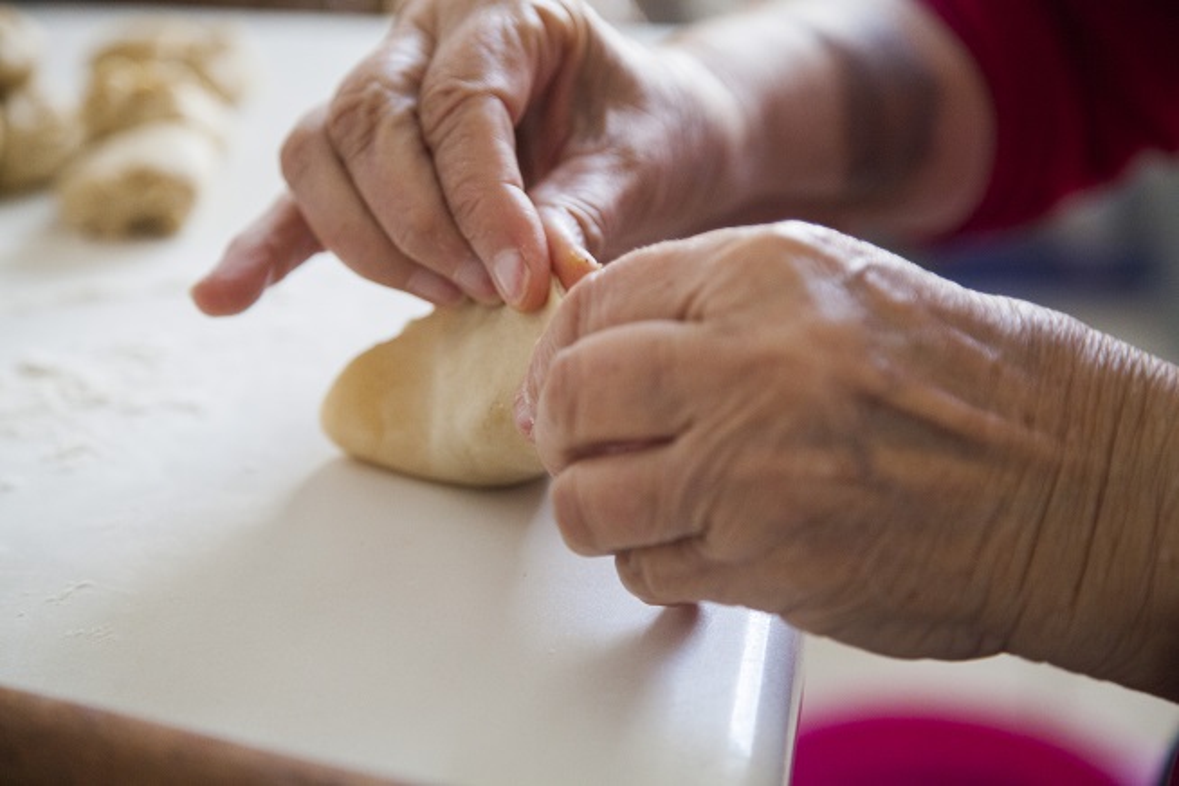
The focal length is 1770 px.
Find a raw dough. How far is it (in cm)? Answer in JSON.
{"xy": [442, 397], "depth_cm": 46.8}
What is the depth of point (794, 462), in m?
0.357
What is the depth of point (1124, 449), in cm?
38.3
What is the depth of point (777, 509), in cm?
35.8
